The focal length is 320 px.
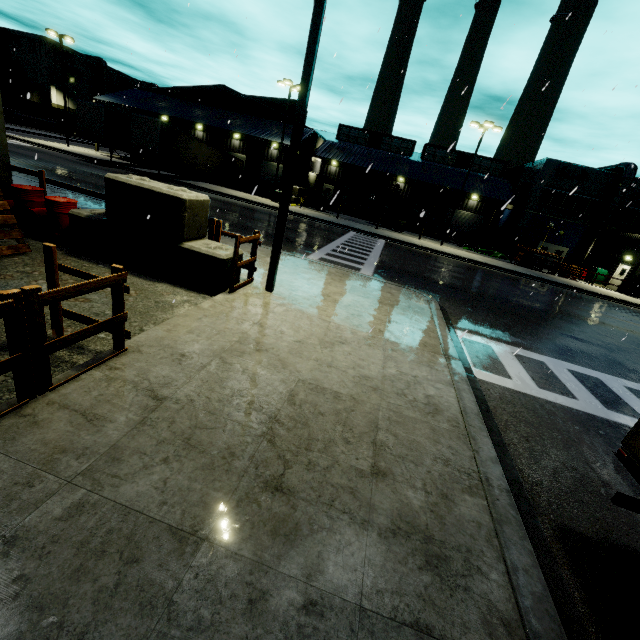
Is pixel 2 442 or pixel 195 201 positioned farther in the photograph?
pixel 195 201

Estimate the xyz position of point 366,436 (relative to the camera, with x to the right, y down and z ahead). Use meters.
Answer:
(0.58, 1.44, 3.96)

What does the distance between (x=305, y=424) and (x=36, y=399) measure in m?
2.87

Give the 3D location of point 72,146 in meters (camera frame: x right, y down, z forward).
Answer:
(-28.13, -19.72, 36.38)

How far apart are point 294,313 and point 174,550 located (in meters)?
5.00

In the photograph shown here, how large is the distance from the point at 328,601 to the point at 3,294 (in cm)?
361

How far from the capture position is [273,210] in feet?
87.7

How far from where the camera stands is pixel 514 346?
30.2 ft

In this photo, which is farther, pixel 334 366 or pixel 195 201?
pixel 195 201

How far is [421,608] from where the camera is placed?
2.40m

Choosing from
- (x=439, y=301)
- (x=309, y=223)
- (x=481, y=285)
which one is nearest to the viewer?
(x=439, y=301)

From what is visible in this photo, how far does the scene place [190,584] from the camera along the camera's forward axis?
86.9 inches

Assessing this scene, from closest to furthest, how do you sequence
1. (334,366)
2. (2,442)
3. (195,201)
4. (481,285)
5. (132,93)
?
(2,442) < (334,366) < (195,201) < (481,285) < (132,93)

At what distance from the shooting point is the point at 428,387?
541cm

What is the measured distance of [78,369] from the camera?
152 inches

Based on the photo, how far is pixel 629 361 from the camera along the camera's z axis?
10.5m

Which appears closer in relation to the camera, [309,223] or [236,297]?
[236,297]

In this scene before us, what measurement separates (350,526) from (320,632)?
0.81 m

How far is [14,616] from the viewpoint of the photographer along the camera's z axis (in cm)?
188

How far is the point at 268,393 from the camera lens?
4.29 metres

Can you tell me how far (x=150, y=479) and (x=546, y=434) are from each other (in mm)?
5956

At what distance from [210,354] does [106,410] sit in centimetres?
160

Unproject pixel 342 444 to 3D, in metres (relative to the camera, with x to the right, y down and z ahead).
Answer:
(0.26, 1.46, 3.75)
